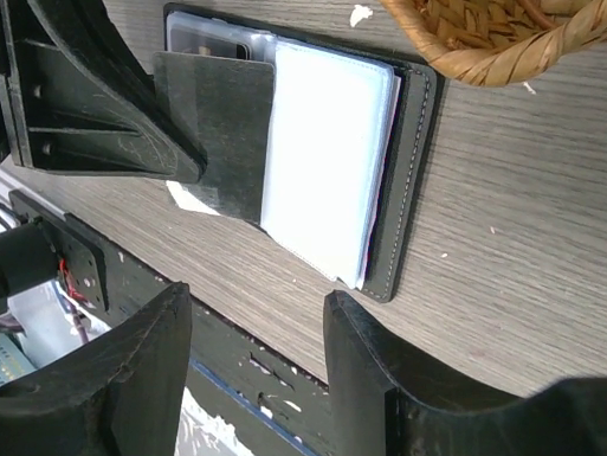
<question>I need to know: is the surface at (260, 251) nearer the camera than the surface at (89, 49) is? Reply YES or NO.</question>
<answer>NO</answer>
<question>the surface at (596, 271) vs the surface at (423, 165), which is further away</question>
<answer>the surface at (423, 165)</answer>
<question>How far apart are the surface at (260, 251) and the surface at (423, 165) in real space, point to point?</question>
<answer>around 11.9 centimetres</answer>
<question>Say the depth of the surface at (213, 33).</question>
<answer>around 24.1 centimetres</answer>
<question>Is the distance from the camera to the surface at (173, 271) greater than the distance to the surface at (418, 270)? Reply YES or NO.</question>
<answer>YES</answer>
